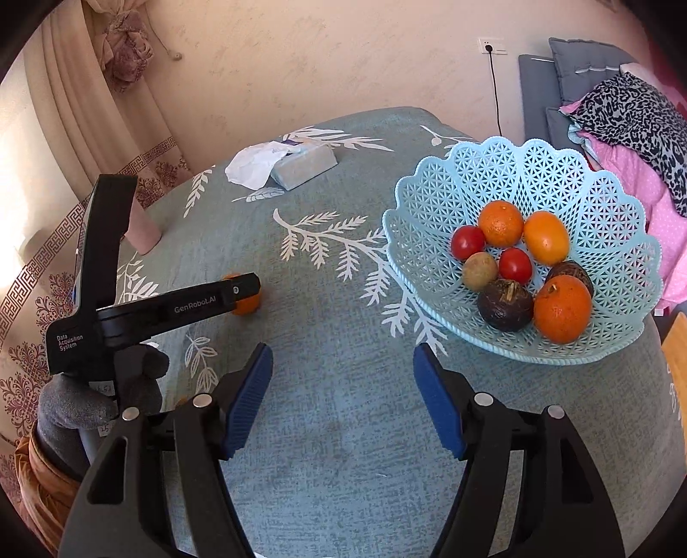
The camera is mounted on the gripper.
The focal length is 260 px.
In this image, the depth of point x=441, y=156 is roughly 31.5cm.
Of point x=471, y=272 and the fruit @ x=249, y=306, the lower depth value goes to point x=471, y=272.
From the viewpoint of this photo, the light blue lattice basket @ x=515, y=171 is 19.7cm away.
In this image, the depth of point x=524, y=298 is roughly 12.9cm.
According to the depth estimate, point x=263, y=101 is 87.4cm from the camera.
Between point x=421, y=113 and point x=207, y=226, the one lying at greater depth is point x=421, y=113.
